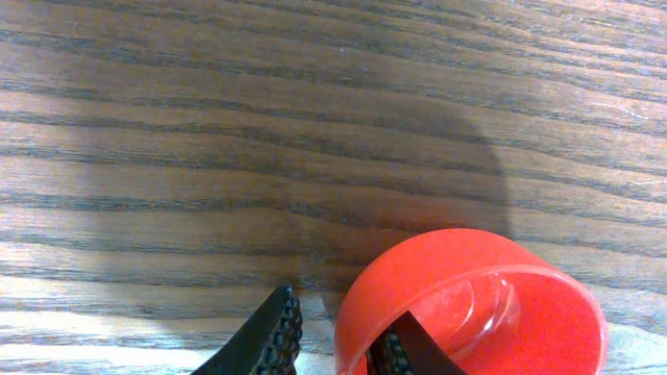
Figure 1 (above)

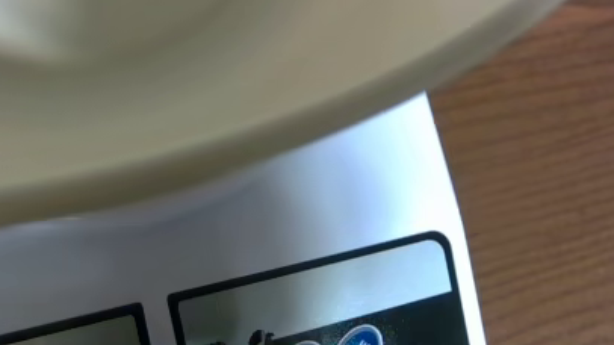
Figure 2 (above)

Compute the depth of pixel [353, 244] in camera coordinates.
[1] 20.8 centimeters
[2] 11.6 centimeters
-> 2
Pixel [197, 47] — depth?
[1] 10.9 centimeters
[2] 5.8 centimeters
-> 1
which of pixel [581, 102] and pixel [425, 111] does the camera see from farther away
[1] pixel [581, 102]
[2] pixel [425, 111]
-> 1
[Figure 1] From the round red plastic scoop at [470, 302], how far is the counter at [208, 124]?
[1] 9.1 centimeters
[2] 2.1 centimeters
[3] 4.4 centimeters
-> 1
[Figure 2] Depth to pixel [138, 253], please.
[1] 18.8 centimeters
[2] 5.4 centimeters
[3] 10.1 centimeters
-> 3
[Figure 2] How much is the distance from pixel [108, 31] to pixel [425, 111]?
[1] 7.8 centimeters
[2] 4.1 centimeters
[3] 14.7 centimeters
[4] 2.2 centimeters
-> 1
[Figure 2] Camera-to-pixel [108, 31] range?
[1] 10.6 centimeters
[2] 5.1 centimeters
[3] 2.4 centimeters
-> 1
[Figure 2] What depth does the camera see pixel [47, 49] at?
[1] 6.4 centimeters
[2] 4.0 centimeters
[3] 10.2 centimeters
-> 3
